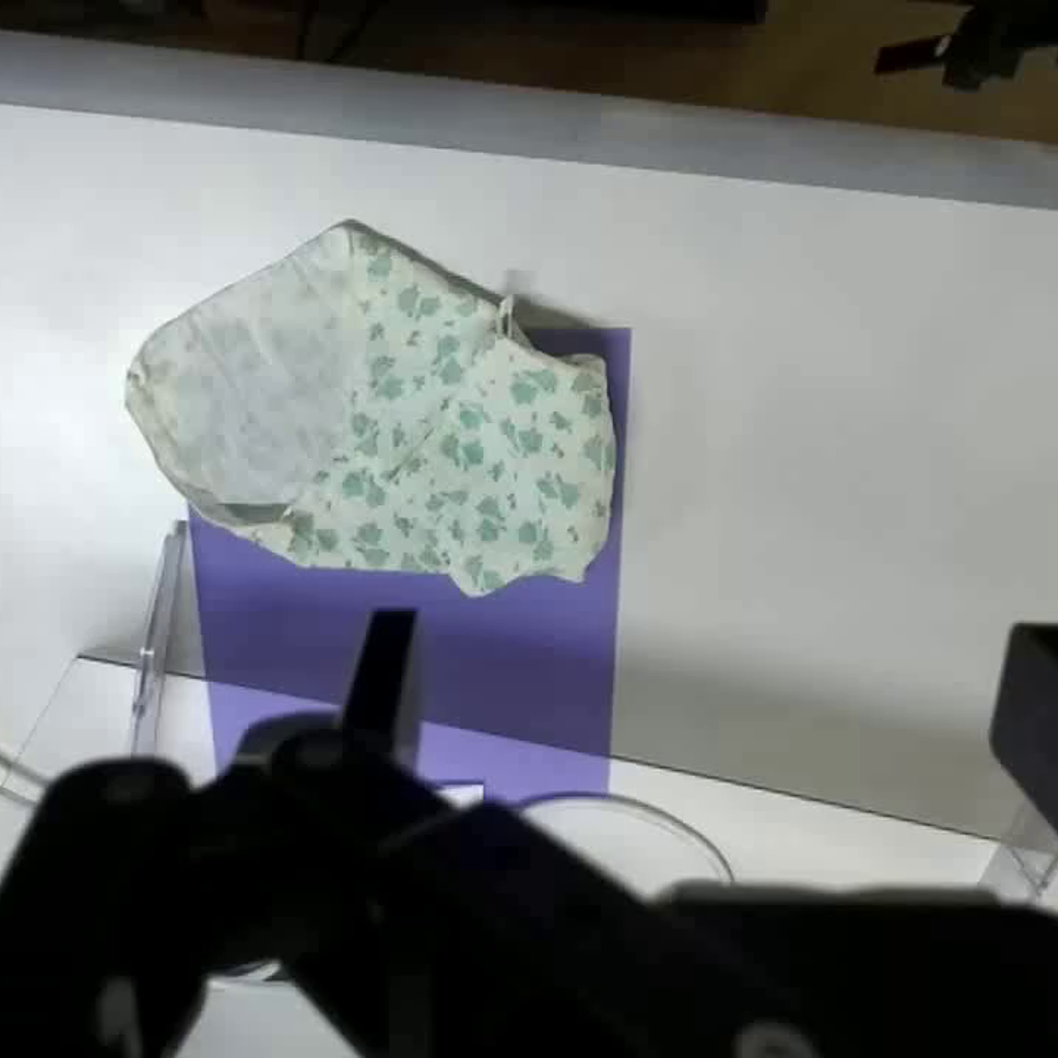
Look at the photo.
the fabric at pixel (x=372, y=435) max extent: 26.6 cm
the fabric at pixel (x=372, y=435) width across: 18.7 cm
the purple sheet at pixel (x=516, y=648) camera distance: 68.7 cm
